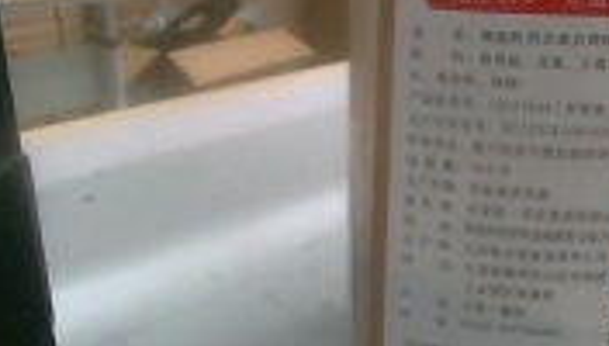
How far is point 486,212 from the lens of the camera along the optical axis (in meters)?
0.146

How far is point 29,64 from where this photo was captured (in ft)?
5.791

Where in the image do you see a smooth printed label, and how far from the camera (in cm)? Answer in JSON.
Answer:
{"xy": [544, 112], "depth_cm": 13.7}

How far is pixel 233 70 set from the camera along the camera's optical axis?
240.0 centimetres

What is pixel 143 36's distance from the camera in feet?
7.439

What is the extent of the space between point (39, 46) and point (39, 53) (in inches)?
1.89

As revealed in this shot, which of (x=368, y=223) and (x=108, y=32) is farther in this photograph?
(x=108, y=32)

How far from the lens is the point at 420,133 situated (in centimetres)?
14.5

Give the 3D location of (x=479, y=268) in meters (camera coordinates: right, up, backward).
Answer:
(0.035, -0.019, -0.150)

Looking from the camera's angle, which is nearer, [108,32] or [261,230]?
[261,230]

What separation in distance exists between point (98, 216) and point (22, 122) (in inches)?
62.44

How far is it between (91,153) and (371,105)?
27.9cm

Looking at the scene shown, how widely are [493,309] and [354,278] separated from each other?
3.1cm

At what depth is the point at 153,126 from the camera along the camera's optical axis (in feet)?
1.436

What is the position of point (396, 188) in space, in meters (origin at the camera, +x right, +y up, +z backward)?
(0.018, -0.003, -0.150)

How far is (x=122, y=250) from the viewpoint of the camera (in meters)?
0.298

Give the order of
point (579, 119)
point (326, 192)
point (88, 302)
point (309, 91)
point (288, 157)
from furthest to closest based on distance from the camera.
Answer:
point (309, 91) → point (288, 157) → point (326, 192) → point (88, 302) → point (579, 119)

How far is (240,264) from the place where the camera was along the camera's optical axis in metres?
0.286
